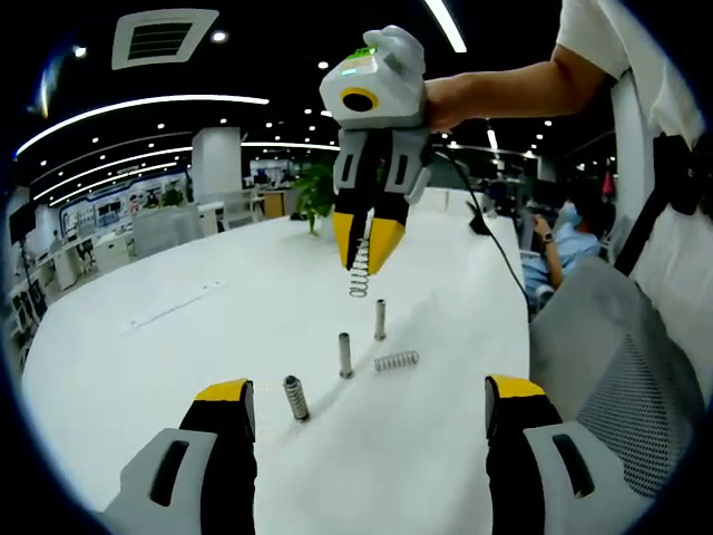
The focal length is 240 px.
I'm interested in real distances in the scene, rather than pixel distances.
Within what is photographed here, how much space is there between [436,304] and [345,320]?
162mm

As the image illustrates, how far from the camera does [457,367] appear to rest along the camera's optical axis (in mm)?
264

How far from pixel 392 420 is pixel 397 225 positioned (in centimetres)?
18.4

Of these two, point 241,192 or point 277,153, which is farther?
point 277,153

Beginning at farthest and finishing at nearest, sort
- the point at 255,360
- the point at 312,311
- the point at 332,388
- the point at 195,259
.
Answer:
1. the point at 195,259
2. the point at 312,311
3. the point at 255,360
4. the point at 332,388

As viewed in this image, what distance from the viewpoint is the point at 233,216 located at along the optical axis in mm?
2663

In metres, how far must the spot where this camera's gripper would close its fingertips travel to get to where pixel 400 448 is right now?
0.117

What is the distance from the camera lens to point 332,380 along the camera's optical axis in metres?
0.249

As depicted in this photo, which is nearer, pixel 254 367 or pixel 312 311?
pixel 254 367

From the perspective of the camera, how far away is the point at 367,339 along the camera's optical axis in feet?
1.050

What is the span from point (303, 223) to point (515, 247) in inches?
35.93

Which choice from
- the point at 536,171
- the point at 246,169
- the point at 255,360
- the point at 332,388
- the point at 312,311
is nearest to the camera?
the point at 332,388

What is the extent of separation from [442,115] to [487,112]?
58 millimetres

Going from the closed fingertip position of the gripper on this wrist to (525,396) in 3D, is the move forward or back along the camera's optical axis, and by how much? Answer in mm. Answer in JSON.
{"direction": "back", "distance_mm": 44}

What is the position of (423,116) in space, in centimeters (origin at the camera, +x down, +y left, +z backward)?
(-13.0, -4.9, -16.2)

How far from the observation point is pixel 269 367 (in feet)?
0.855

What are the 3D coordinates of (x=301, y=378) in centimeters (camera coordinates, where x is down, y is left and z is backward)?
(12.4, 7.4, -24.9)

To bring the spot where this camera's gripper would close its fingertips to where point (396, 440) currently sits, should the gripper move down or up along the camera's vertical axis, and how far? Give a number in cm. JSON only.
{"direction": "down", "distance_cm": 9.8}

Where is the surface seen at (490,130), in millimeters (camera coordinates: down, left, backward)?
(-3441, -3070, -4420)

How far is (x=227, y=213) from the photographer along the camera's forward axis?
260.3 cm

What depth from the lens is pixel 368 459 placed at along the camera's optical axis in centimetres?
15.8

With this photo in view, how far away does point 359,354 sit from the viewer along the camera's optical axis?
0.291 metres

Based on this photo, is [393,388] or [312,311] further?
[312,311]

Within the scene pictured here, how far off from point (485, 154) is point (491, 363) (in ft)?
19.610

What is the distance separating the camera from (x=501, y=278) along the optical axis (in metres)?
0.506

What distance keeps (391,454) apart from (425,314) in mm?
244

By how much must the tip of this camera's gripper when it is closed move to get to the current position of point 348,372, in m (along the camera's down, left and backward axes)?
(0.056, 0.023, -0.136)
